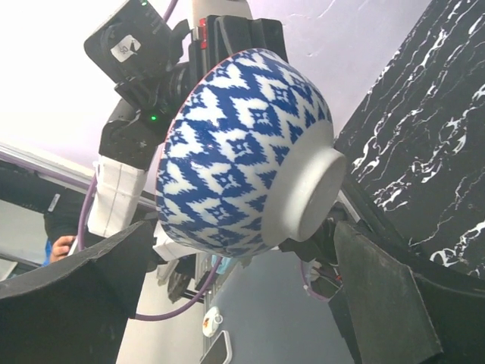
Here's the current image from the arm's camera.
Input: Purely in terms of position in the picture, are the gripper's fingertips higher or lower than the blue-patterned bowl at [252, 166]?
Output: lower
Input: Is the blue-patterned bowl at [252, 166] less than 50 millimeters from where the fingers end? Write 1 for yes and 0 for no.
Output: 1
